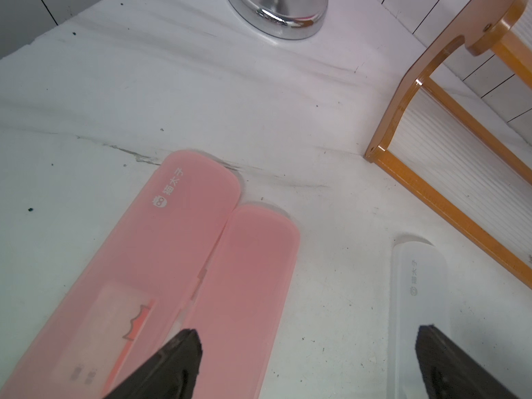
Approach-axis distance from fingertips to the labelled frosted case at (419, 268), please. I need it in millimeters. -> 164 mm
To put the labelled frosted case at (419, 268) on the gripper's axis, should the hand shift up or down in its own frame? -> Down
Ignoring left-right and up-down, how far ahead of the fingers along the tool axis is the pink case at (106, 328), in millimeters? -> 51 mm
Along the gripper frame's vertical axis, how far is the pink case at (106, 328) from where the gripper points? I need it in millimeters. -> Down 64 mm
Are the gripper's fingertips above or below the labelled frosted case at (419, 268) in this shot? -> Below
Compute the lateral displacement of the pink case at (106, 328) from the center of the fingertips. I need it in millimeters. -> Left 142 mm
